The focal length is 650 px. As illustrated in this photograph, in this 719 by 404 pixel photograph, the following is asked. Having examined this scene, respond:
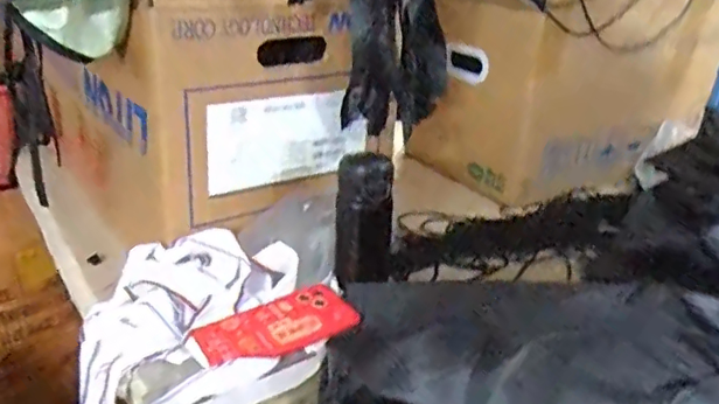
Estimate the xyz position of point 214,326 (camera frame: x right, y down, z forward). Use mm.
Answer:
(-146, 125, 655)

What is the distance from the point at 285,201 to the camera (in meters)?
0.755

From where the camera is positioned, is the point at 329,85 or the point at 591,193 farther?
the point at 591,193

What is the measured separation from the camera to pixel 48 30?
23.21 inches

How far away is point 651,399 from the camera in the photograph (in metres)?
0.567

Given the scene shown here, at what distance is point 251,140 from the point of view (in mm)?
710

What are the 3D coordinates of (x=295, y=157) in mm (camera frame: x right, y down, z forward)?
(-73, -51, 746)

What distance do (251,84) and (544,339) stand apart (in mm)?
394

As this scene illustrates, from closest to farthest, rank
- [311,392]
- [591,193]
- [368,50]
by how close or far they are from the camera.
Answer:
[311,392] < [368,50] < [591,193]

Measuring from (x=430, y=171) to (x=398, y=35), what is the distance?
1.161 ft

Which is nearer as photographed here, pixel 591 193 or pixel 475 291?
pixel 475 291

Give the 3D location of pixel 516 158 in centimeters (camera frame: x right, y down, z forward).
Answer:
(22.4, -6.3, 93.2)

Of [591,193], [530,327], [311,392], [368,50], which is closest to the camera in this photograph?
[311,392]

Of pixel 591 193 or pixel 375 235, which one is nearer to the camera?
pixel 375 235

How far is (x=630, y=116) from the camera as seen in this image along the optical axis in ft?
3.275

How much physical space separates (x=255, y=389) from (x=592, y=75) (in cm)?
62.4

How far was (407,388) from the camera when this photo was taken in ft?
1.820

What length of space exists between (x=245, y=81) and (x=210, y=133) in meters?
0.065

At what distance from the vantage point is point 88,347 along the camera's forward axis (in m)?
0.662

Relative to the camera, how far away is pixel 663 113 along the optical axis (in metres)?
1.036

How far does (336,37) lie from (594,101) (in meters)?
0.434

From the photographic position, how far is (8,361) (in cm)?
123.1

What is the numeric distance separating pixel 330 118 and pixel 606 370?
15.33 inches
